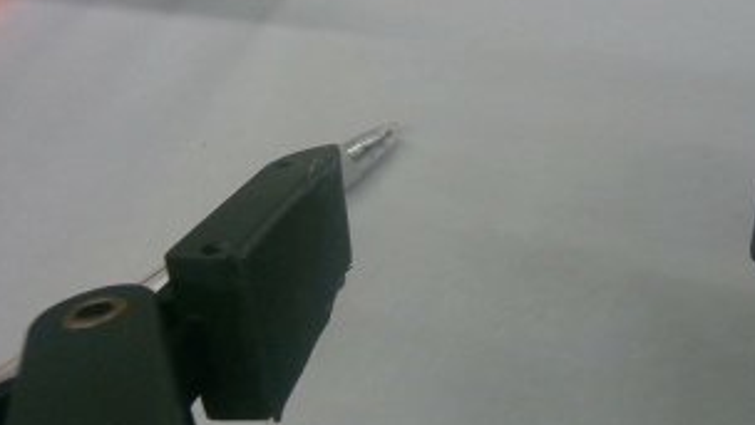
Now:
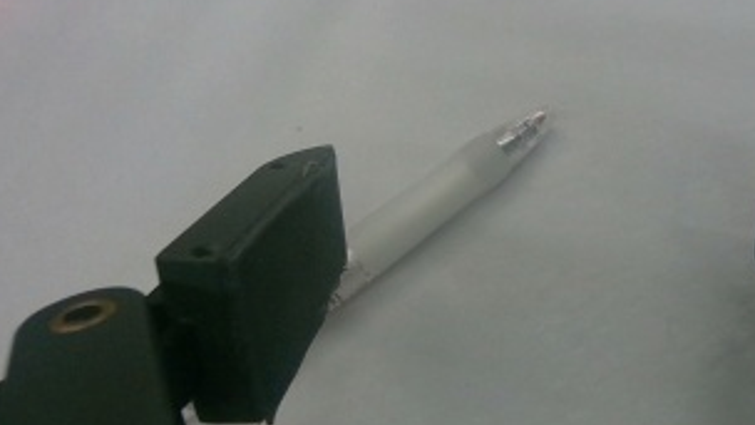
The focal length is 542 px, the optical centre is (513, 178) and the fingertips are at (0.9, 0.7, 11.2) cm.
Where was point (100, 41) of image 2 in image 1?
[54, 74]
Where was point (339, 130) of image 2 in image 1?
[235, 145]
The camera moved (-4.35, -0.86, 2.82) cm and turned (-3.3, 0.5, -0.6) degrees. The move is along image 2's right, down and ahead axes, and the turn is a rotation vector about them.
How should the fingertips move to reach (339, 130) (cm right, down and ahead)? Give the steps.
Same point in image 1: (235, 145)
Lens distortion: small
Without the rotation = (235, 145) rotated by (3.3, -0.5, 0.6) degrees = (228, 110)
Shift in x = 228 − 339 = -111 px
Pixels from centre = 228 − 513 = -285 px
Depth = (focal length × move right − pixels from centre × move ahead) / shift = (542 × (-4.35) − (-285) × 2.82) / (-111) = (-2357.7 − (-803.7)) / (-111) = -1554 / (-111) = 14.0 cm
Right of the camera = (x − centre x) × depth / focal length = (339 − 513) × 14.0 / 542 = -4.5 cm
Down from the camera = (y − centre y) × depth / focal length = (130 − 178) × 14.0 / 542 = -1.2 cm
Offset = (right, down, depth) − fingertips = (-4.5, -1.2, 14.0) − (0.9, 0.7, 11.2) = (-5.4, -1.9, 2.8) cm
Between the fingers? no
